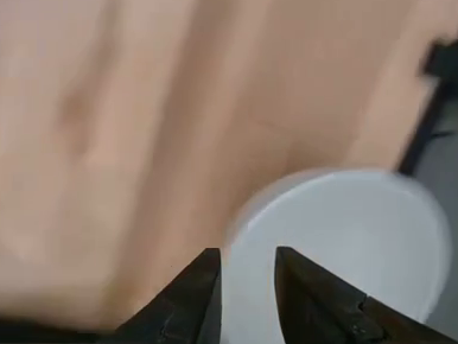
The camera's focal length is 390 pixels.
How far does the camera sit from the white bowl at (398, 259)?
By my estimate, the white bowl at (398, 259) is 24.5 centimetres from the camera.
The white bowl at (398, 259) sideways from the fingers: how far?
Compared with the fingertips, the white bowl at (398, 259) sits off to the side by 10.8 centimetres to the right.
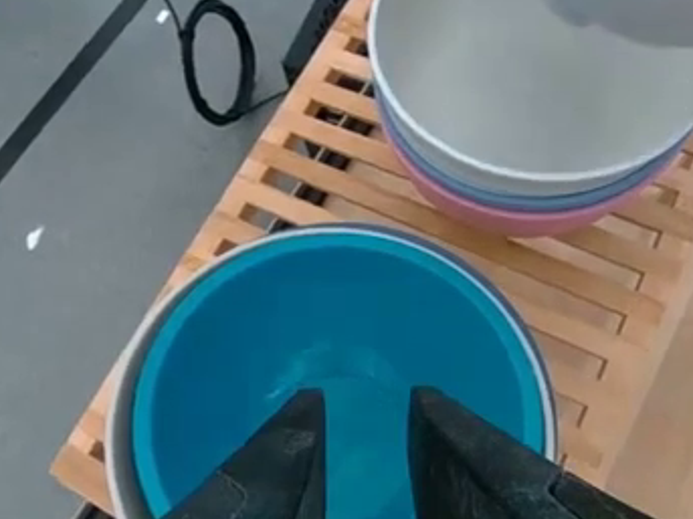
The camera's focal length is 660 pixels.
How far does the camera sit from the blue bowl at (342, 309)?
By my estimate, the blue bowl at (342, 309) is 29.6 centimetres from the camera.
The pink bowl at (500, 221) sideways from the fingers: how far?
Compared with the fingertips, the pink bowl at (500, 221) sits off to the side by 7.2 centimetres to the right.
